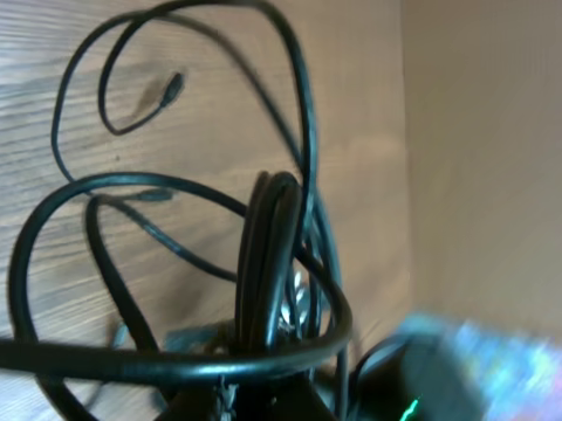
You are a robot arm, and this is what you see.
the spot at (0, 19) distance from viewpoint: 26.9 cm
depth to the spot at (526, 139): 71.3 cm
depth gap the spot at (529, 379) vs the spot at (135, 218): 43.5 cm
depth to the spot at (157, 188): 38.0 cm
